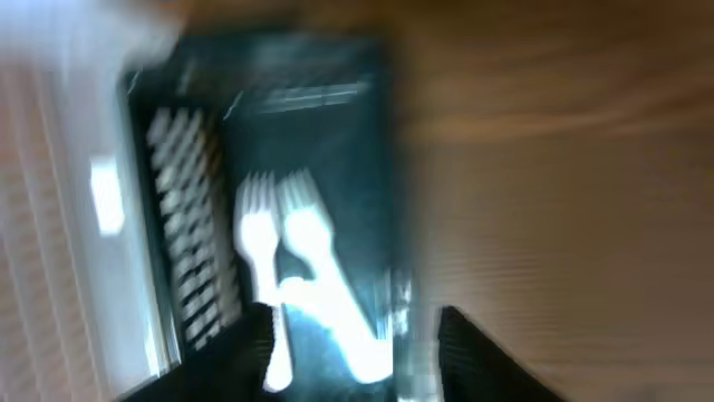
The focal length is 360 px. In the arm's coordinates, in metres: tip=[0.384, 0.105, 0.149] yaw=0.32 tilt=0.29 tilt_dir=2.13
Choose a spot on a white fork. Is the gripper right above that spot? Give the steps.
White fork: pixel (257, 239)
Spot straight below the gripper: (370, 216)
Offset right in the picture ≈ -0.078 m
Offset up in the picture ≈ -0.015 m
Picture right, in the arm's axes = (cos(yaw), sin(yaw)) = (cos(0.32), sin(0.32)) = (0.949, 0.315)
Picture up, in the arm's axes = (-sin(yaw), cos(yaw)) = (-0.315, 0.949)
Move = offset right · picture right + offset up · picture up = -0.078 · (0.949, 0.315) + (-0.015) · (-0.315, 0.949) = (-0.069, -0.039) m
Target = tip + move = (0.384, 0.105) + (-0.069, -0.039) = (0.315, 0.066) m
Length of the move = √((-0.069)² + (-0.039)²) = 0.079 m
Lined up (within 0.02 m)? 0.079 ≥ 0.02, so no
